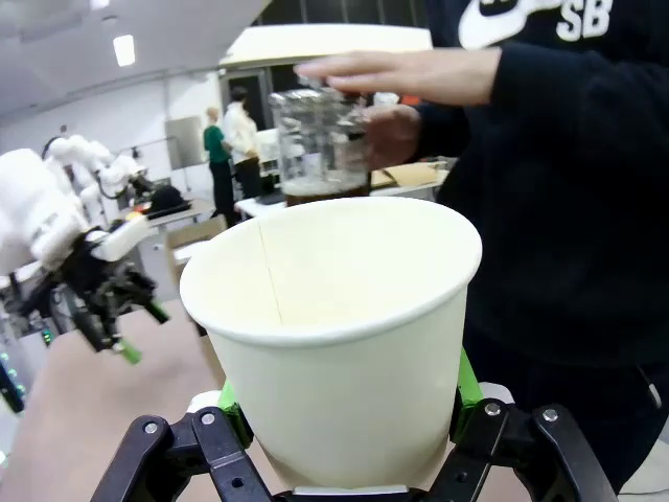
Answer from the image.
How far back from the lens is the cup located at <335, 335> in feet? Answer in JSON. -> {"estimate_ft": 0.2}
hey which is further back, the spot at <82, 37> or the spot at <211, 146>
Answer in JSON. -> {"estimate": "spot at <211, 146>"}
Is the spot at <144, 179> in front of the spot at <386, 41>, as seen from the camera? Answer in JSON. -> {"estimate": true}
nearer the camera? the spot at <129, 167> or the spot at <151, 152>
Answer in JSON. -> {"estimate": "spot at <129, 167>"}
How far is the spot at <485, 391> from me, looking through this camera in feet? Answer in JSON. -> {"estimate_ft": 0.3}
